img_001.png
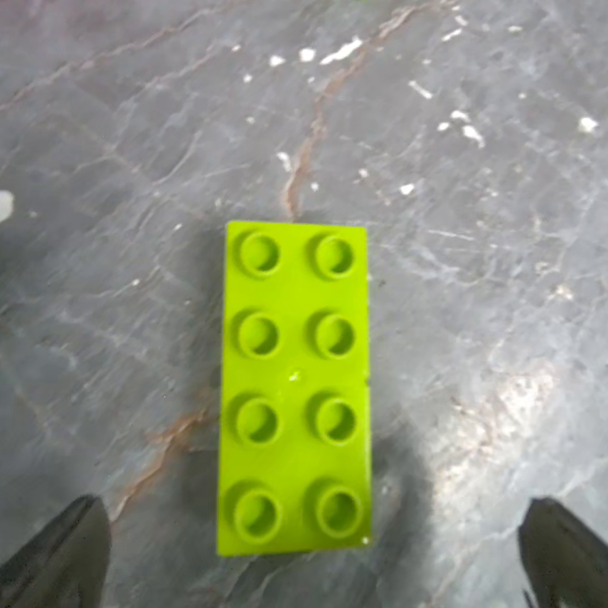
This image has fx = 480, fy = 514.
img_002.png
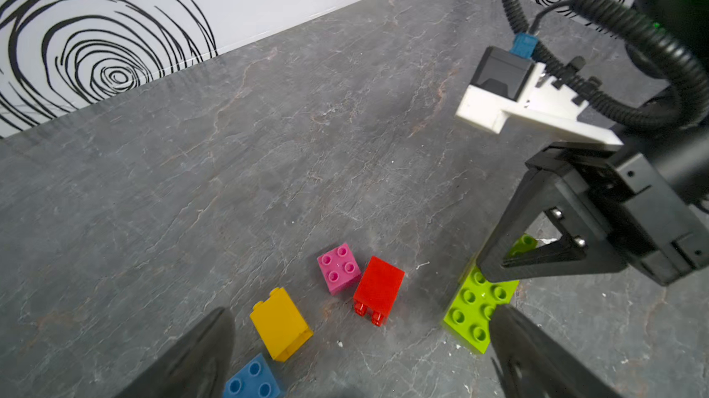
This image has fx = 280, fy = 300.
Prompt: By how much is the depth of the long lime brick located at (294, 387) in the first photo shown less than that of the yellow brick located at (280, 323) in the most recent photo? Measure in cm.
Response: 12 cm.

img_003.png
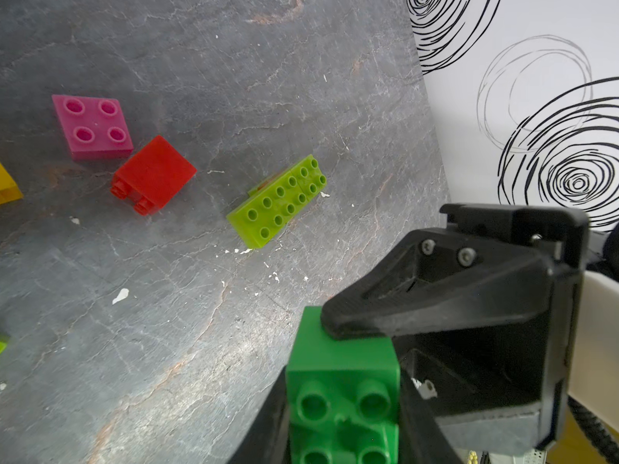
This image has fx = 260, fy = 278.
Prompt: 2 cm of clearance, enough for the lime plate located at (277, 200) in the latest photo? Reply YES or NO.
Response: NO.

